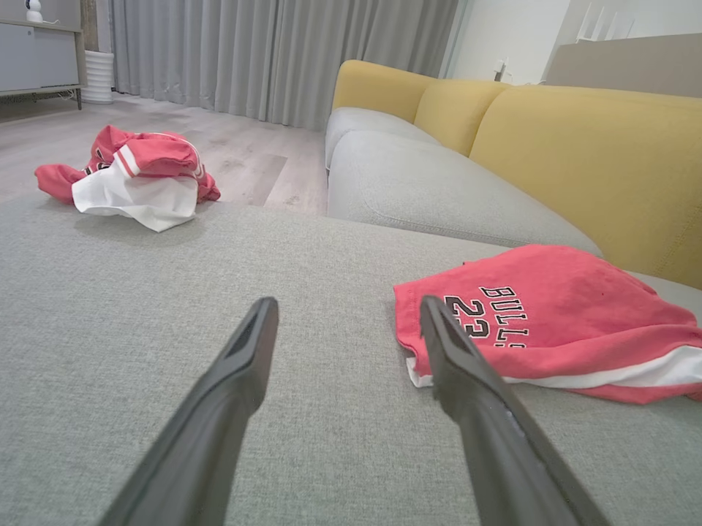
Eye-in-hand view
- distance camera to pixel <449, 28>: 334.1 centimetres
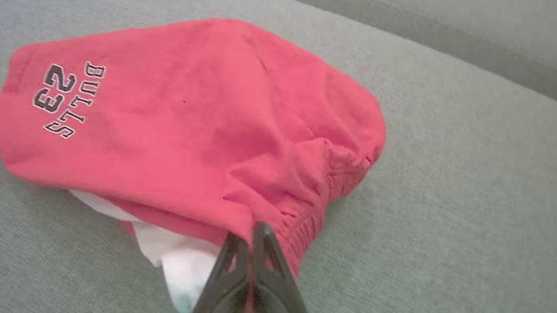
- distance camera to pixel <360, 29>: 36.6 centimetres
